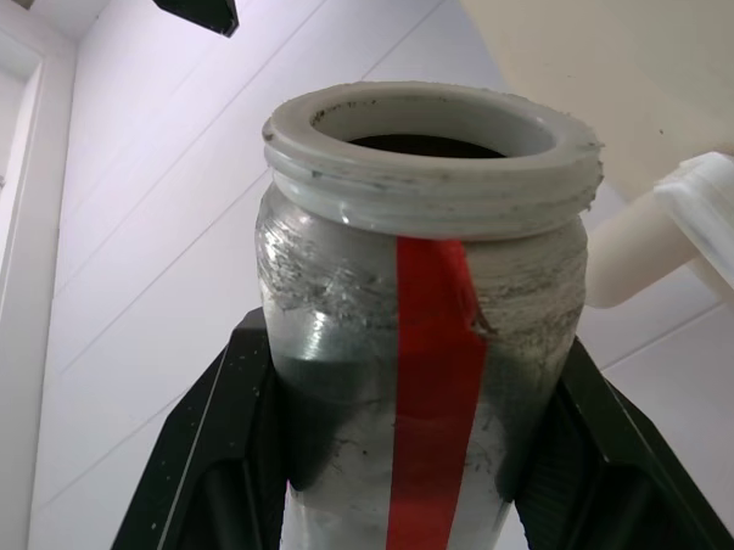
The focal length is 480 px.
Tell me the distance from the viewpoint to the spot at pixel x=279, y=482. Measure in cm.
Approx. 7.3 centimeters
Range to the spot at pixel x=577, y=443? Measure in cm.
Approx. 6.1 centimeters
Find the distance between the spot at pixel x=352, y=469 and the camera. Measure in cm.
Approx. 6.7 centimeters
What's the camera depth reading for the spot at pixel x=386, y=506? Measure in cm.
Approx. 7.0 centimeters
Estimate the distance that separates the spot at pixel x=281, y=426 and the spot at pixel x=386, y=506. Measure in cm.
Approx. 2.0 centimeters
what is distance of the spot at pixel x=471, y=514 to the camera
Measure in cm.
Approx. 7.3 centimeters
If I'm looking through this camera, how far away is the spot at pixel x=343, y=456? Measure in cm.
Approx. 6.6 centimeters
